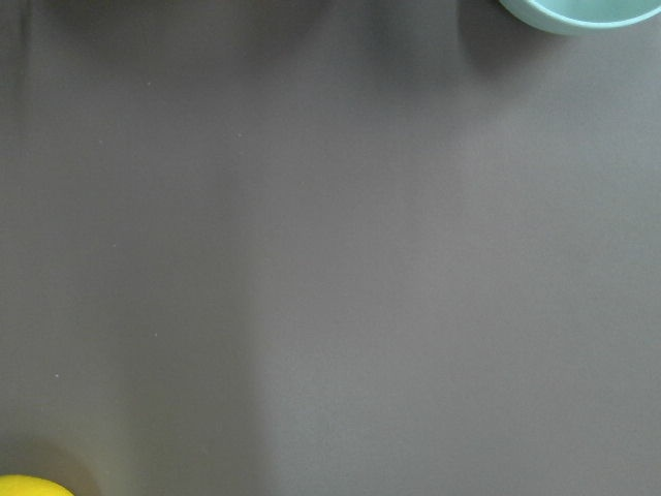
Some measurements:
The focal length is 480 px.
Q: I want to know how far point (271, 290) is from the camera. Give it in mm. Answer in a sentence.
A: The distance from the camera to point (271, 290) is 321 millimetres.
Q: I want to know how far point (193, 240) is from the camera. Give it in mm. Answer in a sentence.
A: The distance from the camera to point (193, 240) is 318 millimetres.
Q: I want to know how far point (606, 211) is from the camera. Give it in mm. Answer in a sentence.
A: The distance from the camera to point (606, 211) is 324 millimetres.
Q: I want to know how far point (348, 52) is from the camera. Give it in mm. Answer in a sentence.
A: The distance from the camera to point (348, 52) is 314 millimetres.
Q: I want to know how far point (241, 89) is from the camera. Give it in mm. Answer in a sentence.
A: The distance from the camera to point (241, 89) is 314 millimetres.
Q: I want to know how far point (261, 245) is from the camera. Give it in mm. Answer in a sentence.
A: The distance from the camera to point (261, 245) is 319 millimetres.
